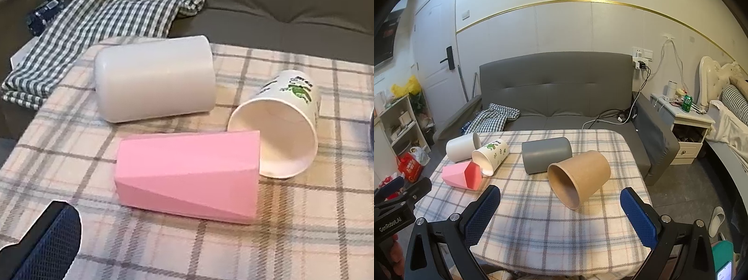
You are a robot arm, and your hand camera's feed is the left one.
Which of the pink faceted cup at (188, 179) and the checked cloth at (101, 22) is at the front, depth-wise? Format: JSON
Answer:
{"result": "pink faceted cup"}
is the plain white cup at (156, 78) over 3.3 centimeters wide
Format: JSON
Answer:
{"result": true}
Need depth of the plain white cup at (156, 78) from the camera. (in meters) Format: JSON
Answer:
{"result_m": 0.308}
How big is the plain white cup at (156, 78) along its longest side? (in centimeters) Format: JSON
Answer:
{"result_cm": 10.2}
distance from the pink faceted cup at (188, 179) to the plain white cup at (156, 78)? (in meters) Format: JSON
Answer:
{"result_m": 0.107}
